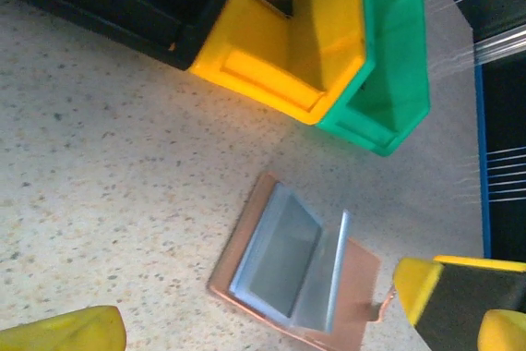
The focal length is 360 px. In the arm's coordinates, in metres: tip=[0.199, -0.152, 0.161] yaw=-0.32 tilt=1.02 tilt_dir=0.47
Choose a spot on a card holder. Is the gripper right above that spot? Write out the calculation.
Card holder: pixel (295, 271)
Where the gripper would land: (91, 292)
Offset right in the image: about 0.149 m
Offset up in the image: about 0.009 m
Image right, in the arm's axes = (cos(yaw), sin(yaw)) = (cos(-0.32), sin(-0.32)) = (0.949, -0.315)
Image up, in the arm's axes = (-sin(yaw), cos(yaw)) = (0.315, 0.949)
Move = offset right * image right + offset up * image up = 0.149 * (0.949, -0.315) + 0.009 * (0.315, 0.949) = (0.144, -0.038) m
New position = tip + move = (0.199, -0.152) + (0.144, -0.038) = (0.343, -0.190) m
Length of the move = sqrt(0.144^2 + (-0.038)^2) = 0.149 m
Lined up (within 0.02 m)? 0.149 >= 0.02, so no
